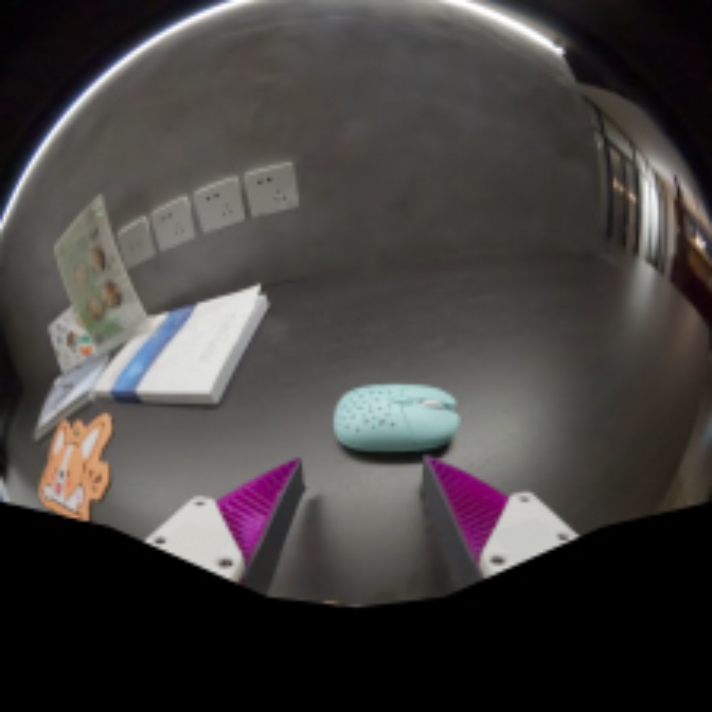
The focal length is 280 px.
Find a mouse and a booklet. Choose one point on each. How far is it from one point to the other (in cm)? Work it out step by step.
Mouse: pixel (370, 417), depth ≈ 21.2 cm
Booklet: pixel (192, 354), depth ≈ 32.7 cm
Offset in the image plane ≈ 23.6 cm
Depth offset = 32.7 - 21.2 = 11.5 cm
Straight-line distance = √(offset in the image plane² + depth offset²) = √(23.6² + 11.5²) = 26.3 cm
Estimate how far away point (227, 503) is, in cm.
9.6
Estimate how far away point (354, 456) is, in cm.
21.8
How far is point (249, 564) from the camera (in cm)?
6.2
